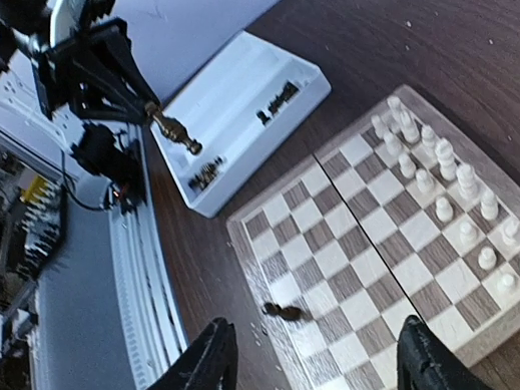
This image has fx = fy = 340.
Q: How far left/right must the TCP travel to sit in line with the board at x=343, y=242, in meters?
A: From here, 0.031 meters right.
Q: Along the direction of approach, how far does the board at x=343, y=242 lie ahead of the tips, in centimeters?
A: Around 20.7 centimeters forward.
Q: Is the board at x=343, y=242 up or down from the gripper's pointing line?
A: It's down in the gripper's frame.
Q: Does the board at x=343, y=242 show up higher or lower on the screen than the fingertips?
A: The board at x=343, y=242 is higher in the picture.
